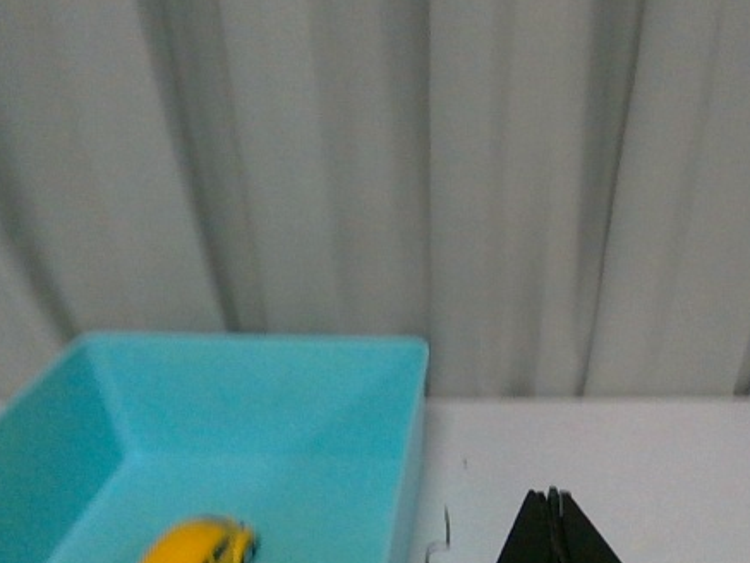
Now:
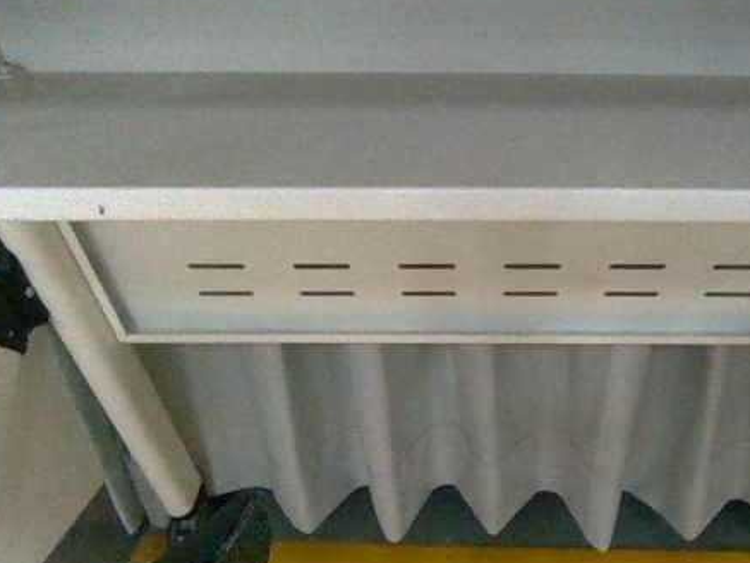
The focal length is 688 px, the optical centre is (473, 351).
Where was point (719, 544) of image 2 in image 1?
hidden
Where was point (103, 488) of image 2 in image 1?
hidden
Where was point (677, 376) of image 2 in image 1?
hidden
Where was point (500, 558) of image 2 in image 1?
out of view
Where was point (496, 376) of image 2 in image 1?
hidden
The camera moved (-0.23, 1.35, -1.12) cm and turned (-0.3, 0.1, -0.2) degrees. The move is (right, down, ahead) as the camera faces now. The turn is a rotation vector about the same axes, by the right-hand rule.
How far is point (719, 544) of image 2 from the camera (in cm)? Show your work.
Same point in image 1: hidden, so can't triangulate
Estimated depth ≈ 83.9 cm
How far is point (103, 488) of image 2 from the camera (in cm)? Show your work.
Same point in image 1: hidden, so can't triangulate
Estimated depth ≈ 75.5 cm
